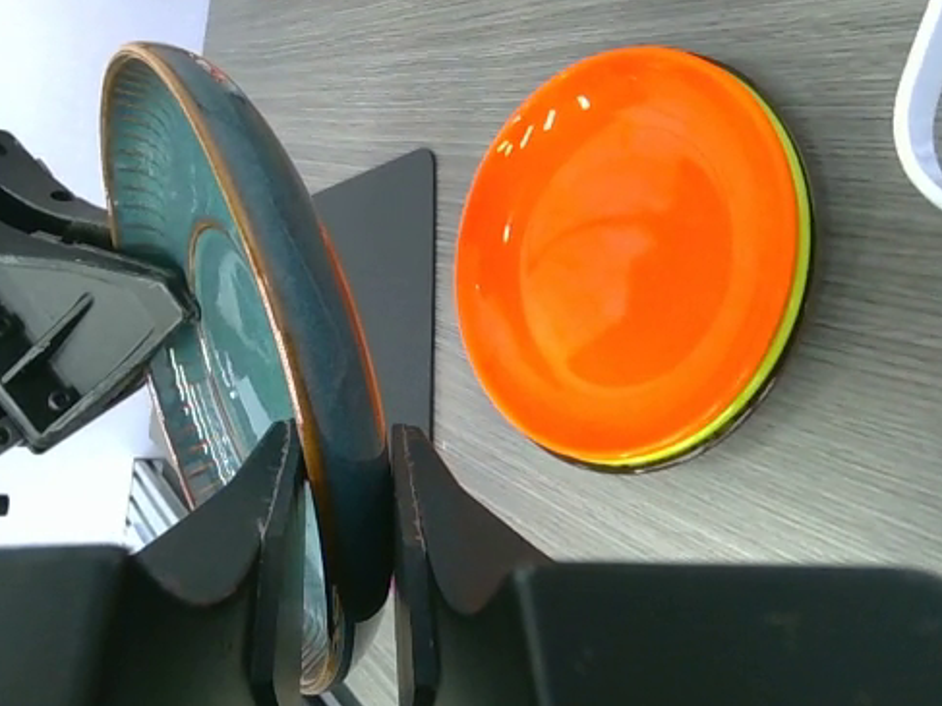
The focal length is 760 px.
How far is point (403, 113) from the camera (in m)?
0.443
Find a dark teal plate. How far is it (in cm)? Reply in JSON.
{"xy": [277, 267], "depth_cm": 10.7}
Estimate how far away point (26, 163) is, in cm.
25.6
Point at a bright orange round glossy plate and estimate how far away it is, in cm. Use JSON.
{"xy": [633, 250], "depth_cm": 28.4}
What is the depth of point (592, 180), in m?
0.301
